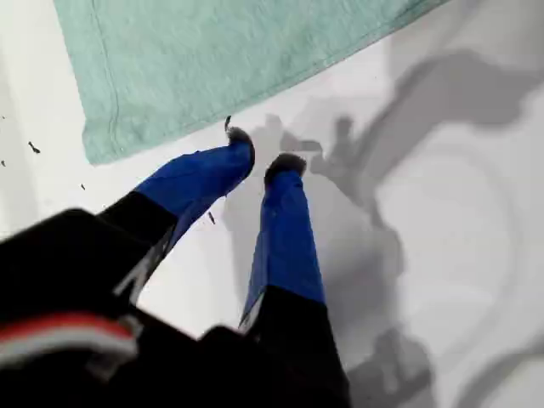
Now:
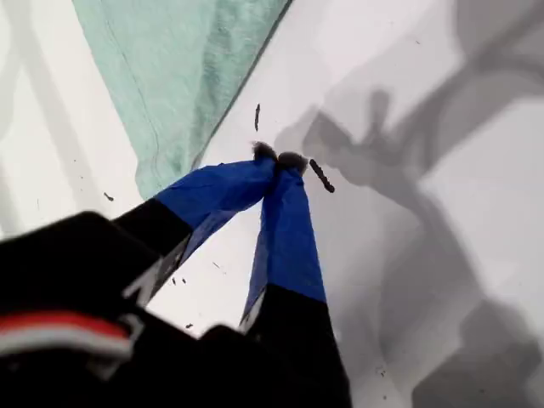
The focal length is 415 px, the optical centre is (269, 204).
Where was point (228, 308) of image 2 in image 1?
[158, 285]
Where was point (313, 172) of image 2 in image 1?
hidden
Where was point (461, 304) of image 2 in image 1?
[376, 322]
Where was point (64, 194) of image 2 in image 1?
out of view
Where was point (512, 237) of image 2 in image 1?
[429, 281]
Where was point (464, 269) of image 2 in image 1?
[386, 296]
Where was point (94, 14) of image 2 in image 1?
out of view
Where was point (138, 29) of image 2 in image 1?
out of view
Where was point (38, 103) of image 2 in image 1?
out of view
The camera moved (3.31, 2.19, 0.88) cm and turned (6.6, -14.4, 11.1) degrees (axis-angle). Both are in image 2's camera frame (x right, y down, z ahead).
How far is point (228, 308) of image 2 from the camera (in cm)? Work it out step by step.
Same point in image 1: (158, 285)
Lens distortion: small
With the camera's turn undone = (158, 285) rotated by (-6.6, 14.4, -11.1) degrees = (285, 343)
Disparity in x = 285 - 228 = 57 px
Pixels from centre = 285 - 269 = 16 px
Depth = (focal length × move right - pixels from centre × move ahead) / disparity = (415 × 3.31 - 16 × 0.88) / 57 = (1373.65 - 14.08) / 57 = 1359.57 / 57 = 23.9 cm
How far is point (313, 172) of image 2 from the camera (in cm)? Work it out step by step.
Same point in image 1: hidden, so can't triangulate
Depth by eye ≈ 17.8 cm
